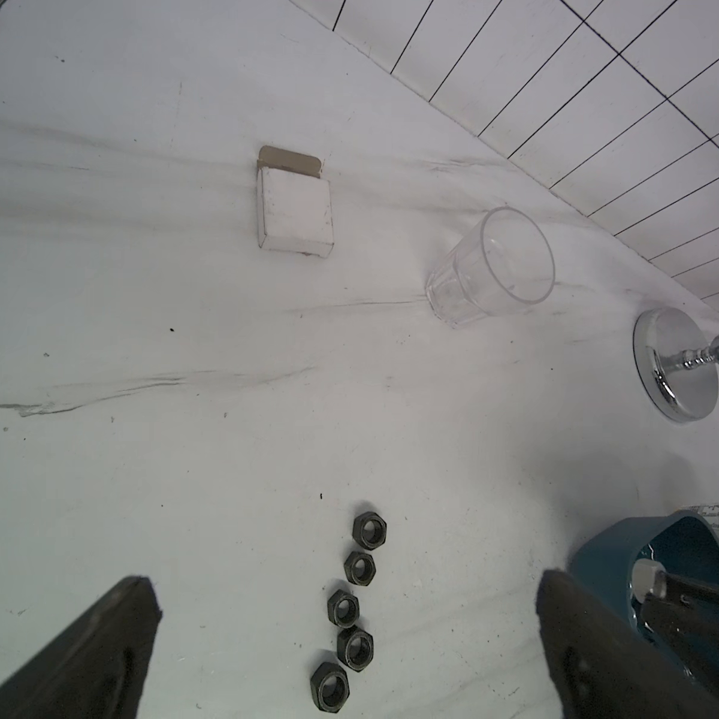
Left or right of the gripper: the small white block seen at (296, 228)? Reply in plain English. For the small white block seen at (296, 228), it's left.
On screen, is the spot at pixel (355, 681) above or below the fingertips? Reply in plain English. In the 2D image, the spot at pixel (355, 681) is below the fingertips.
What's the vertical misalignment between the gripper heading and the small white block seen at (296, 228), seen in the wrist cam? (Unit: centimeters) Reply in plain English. Shift 2.8 cm up to line up.
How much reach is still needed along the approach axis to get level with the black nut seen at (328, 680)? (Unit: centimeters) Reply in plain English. Around 9.5 cm forward.
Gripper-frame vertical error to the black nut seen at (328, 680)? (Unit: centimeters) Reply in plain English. The up/down offset of the black nut seen at (328, 680) from the tool axis, in the gripper frame, is 22.7 cm down.
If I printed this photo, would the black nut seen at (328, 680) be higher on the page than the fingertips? No.
